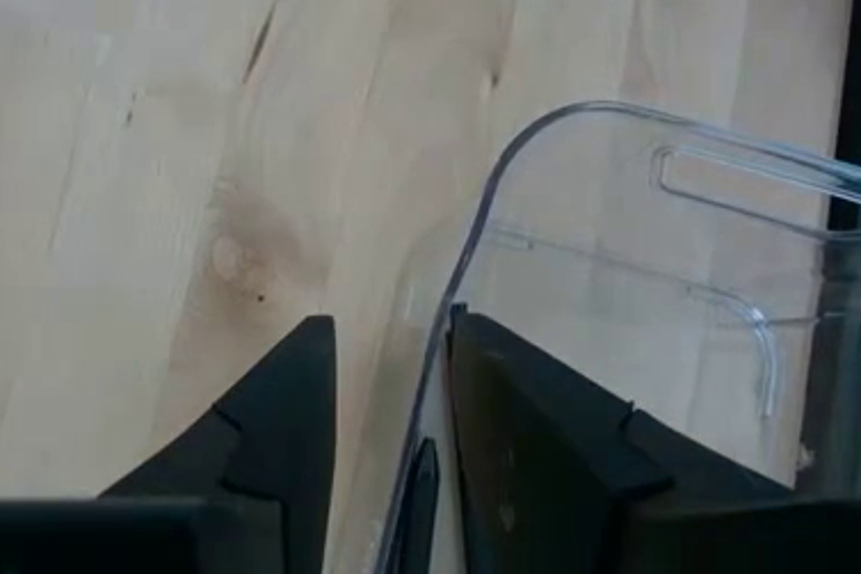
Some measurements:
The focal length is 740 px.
Input: Could you tell me how far to the left or right the thin black pen at (419, 506) is from the fingers? Reply in plain English.
Output: 0.022 m right to line up with the thin black pen at (419, 506).
Input: If the hand keeps moving straight where it points, how far until the fingertips are level with the thin black pen at (419, 506)? Tell me briefly.
Output: 0.106 m or so.
Input: The thin black pen at (419, 506) - up or down from the gripper's centerline in the wrist image? Tell me briefly.
Output: Should be down.
